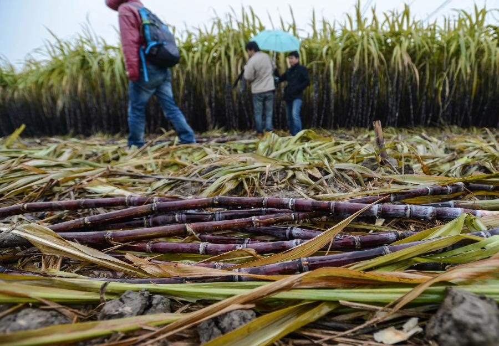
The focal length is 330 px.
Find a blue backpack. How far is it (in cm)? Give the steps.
Location: (156, 42)
Edges: (144, 7), (164, 67)
Size in pixels = √((164 - 144)² + (67 - 7)²) = 63 px
True size ≈ 51.4 cm
Depth = focal length · true size / size in pixels = 330 · 51.4 / 63 = 269.2 cm
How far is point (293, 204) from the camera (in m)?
1.190
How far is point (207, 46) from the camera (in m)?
3.829
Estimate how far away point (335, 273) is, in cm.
87.7
